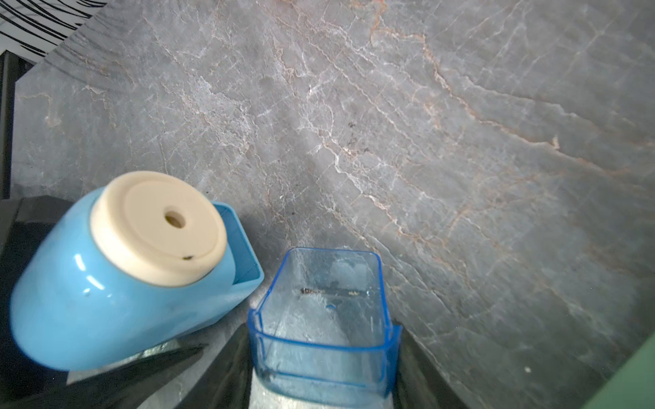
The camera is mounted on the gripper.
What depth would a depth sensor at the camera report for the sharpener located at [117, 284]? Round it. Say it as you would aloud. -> Seven centimetres
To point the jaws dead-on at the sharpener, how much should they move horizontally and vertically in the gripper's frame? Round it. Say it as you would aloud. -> Left by six centimetres / up by three centimetres
